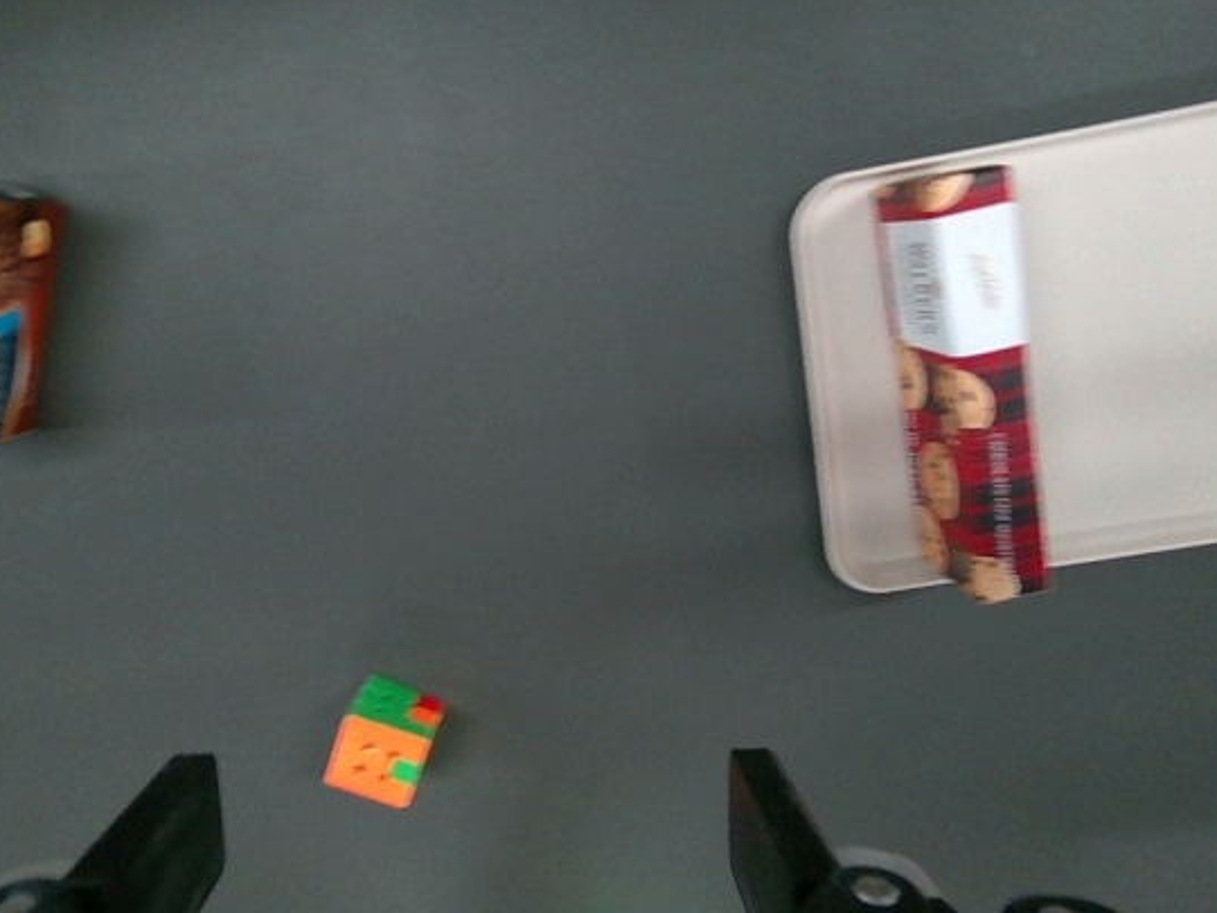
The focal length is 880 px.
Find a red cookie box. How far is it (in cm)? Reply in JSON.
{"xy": [947, 226], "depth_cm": 42.1}
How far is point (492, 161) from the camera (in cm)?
51.9
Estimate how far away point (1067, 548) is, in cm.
55.9
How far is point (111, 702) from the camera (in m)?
0.64
